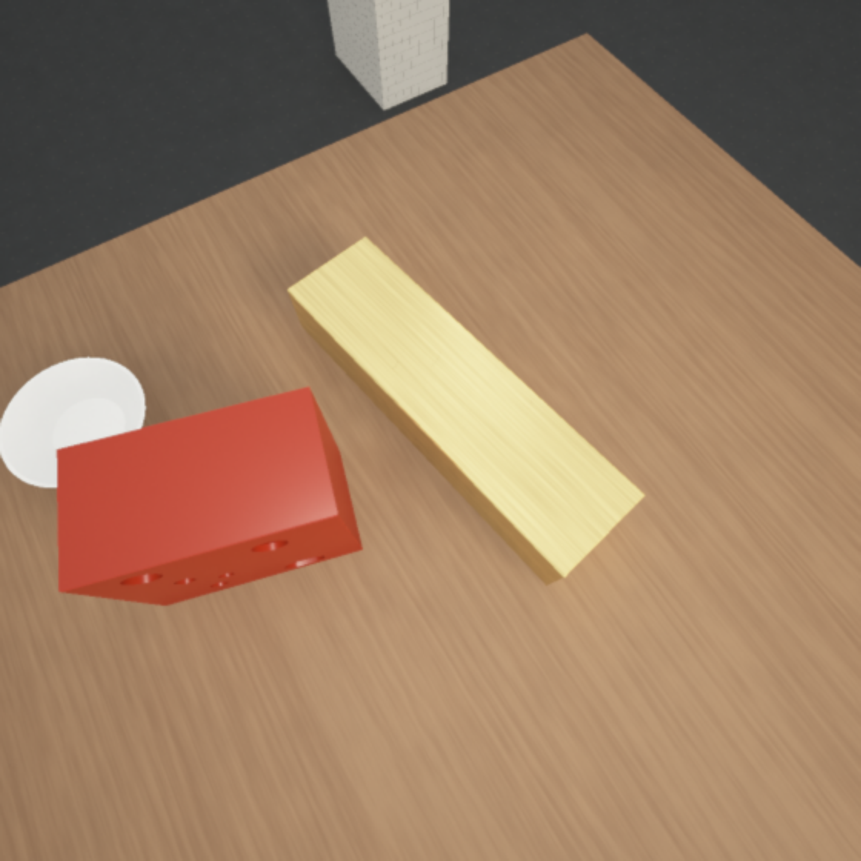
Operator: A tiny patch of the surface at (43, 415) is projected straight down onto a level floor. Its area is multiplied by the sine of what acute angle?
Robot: 49°.
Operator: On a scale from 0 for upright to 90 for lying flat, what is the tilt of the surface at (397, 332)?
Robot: 90°.
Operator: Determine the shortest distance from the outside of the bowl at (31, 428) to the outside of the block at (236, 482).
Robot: 23 millimeters.
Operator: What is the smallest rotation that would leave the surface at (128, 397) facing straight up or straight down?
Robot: 41°.
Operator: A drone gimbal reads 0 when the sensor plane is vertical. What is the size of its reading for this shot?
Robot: 68°.
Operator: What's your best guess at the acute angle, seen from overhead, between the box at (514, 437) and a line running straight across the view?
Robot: 48°.
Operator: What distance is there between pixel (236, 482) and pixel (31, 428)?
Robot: 189 millimeters.
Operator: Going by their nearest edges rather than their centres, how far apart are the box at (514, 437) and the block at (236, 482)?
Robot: 37 millimeters.
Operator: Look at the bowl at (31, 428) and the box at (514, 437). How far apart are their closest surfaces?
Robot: 107 millimeters.
